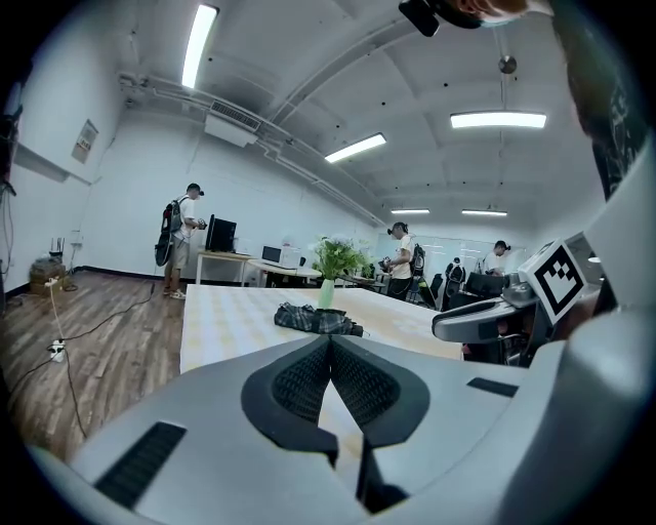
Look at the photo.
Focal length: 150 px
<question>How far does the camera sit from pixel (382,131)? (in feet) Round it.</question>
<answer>That's 8 feet.</answer>
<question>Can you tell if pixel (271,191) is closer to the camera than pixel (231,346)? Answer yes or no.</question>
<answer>No</answer>
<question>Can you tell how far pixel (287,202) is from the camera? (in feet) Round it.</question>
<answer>Maybe 11 feet.</answer>
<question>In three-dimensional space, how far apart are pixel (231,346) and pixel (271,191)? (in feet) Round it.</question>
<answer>Somewhere around 11 feet.</answer>
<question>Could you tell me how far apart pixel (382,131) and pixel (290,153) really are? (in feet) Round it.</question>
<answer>Close to 6 feet.</answer>
